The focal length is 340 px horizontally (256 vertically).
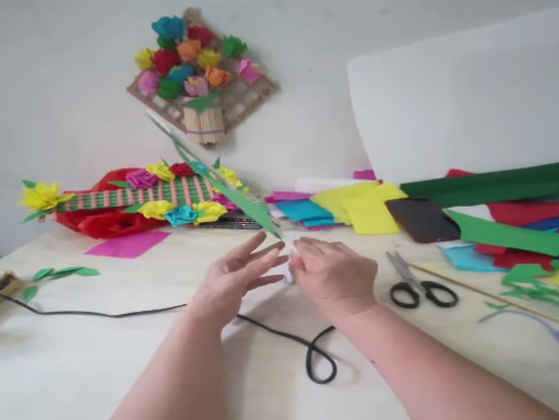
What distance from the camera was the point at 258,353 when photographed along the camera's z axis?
31.7 centimetres

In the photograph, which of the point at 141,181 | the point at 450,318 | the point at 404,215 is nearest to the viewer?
the point at 450,318

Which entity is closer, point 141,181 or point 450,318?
point 450,318

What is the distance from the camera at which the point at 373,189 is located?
70.1 cm

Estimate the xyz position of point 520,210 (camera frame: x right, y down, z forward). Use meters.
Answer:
(0.376, 0.005, 0.574)

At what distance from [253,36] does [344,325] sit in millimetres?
717

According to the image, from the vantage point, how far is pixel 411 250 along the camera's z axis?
0.523 meters

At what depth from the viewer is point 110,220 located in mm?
639

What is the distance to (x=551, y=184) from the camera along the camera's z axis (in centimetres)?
59.9

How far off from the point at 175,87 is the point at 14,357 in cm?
63.8

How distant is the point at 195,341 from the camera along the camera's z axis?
10.70 inches

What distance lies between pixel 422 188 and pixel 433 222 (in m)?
0.113

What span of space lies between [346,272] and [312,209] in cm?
36.3

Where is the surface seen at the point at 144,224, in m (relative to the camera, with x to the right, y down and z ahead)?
(-0.264, 0.038, 0.648)

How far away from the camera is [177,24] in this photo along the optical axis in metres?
0.647

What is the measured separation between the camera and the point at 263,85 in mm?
742

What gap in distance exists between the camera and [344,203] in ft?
2.193

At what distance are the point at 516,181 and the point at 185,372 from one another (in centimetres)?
65.6

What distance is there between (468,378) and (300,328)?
168 mm

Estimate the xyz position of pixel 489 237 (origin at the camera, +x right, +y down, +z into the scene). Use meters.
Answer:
(0.303, 0.056, 0.516)

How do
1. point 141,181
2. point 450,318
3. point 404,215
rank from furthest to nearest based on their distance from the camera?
point 141,181
point 404,215
point 450,318
